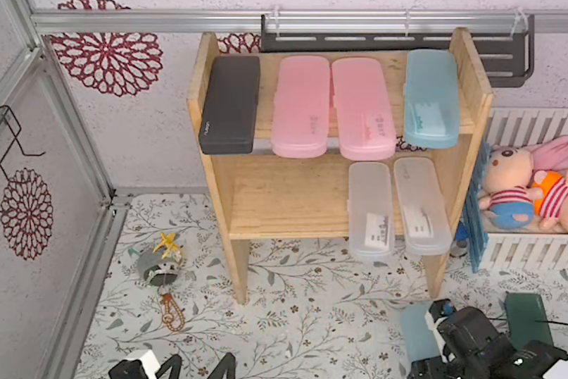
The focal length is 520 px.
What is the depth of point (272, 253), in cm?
112.4
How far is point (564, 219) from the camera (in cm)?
105.0
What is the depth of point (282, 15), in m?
0.943
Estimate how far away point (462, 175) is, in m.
0.790
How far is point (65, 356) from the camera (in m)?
0.992
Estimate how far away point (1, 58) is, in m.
0.903
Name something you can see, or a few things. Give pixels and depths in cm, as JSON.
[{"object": "small toy with yellow star", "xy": [163, 265], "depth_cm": 102.7}, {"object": "pink plush doll", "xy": [511, 173], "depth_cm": 106.4}]
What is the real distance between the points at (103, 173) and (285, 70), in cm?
65.5
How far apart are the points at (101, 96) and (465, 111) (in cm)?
75.9
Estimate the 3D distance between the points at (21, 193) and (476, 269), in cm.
89.0
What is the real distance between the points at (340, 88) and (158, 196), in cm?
65.4
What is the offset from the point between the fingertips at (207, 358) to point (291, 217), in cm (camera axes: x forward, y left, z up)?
18.8, -10.1, 20.1
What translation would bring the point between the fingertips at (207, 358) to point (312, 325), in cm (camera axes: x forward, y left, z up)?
29.3, -13.3, -0.4
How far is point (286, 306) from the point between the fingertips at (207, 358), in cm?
33.3
